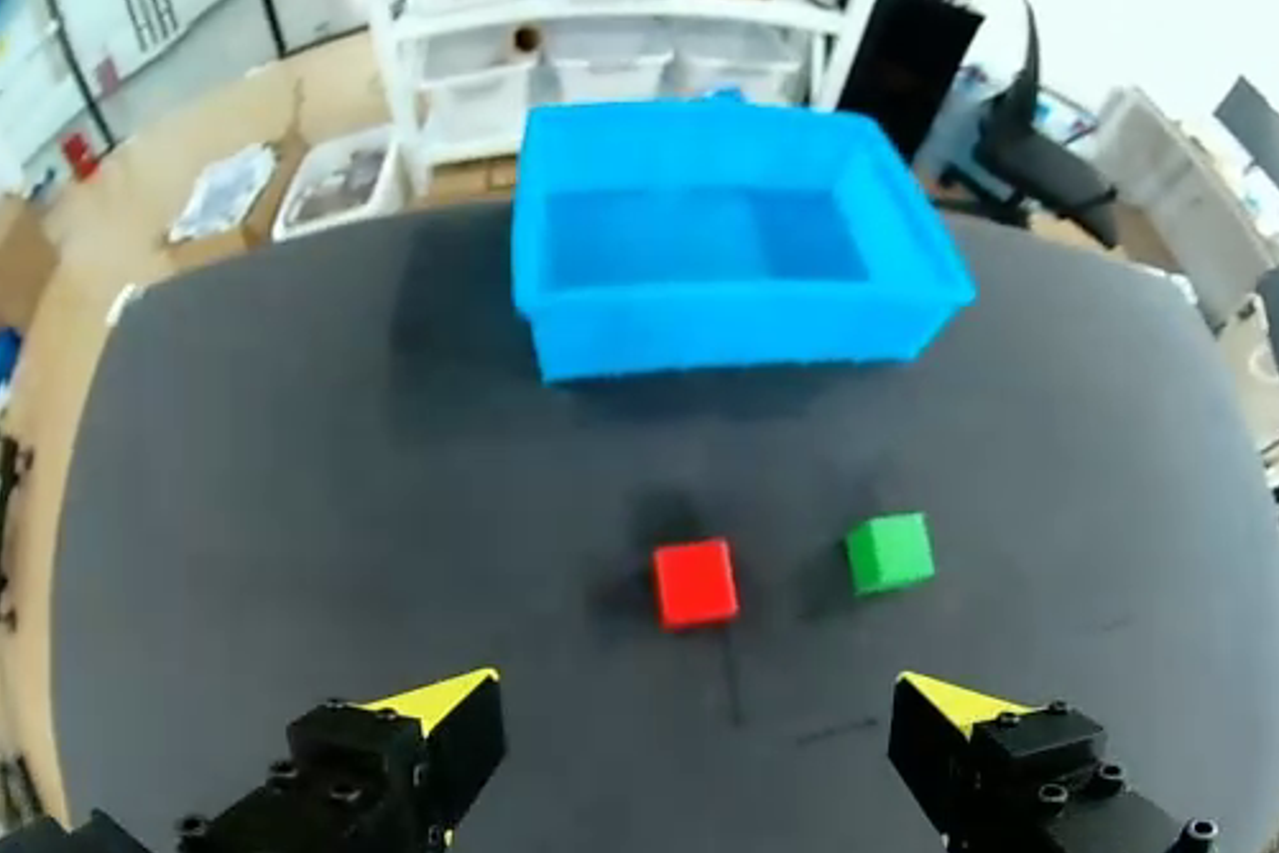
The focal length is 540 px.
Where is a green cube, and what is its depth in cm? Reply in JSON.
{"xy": [887, 547], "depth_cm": 23.4}
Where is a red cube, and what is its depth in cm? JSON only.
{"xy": [693, 570], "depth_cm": 21.9}
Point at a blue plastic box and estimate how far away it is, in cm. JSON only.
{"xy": [693, 233], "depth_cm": 32.0}
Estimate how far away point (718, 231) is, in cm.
32.5
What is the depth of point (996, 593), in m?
0.265
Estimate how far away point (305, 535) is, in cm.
22.2
